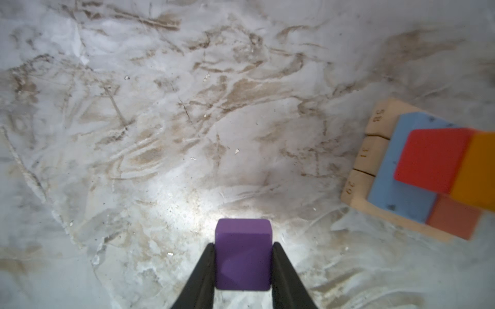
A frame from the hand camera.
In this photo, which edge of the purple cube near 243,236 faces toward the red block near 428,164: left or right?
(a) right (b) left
a
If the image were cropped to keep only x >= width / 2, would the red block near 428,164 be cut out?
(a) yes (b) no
b
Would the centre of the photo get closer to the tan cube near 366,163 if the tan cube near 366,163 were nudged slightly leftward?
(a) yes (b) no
a
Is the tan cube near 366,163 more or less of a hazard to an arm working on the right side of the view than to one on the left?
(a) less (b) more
b
